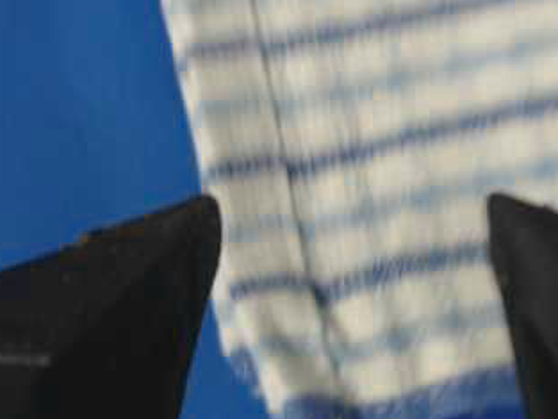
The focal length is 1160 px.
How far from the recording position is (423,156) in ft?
0.80

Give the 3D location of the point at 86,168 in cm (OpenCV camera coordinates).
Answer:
(-4.3, -0.9, 26.1)

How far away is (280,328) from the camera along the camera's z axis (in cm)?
23.7

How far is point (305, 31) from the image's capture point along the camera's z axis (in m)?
0.26

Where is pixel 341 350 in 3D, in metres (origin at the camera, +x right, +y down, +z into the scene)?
(0.013, 0.029, 0.236)

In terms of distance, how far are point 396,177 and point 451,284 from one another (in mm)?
26

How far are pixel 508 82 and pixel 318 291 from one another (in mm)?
60

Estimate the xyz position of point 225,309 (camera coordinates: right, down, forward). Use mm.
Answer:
(-11, 21, 242)

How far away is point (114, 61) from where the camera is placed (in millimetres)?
269

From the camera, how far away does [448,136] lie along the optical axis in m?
0.24

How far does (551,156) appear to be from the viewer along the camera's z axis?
0.24 m

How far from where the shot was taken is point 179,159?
0.26 meters

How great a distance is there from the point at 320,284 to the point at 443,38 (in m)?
0.06

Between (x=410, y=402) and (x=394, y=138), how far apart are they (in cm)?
5.6

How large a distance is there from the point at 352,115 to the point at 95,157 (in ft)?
0.19

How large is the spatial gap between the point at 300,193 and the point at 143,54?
52mm

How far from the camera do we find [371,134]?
0.25 meters

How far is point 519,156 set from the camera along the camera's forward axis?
0.24 metres
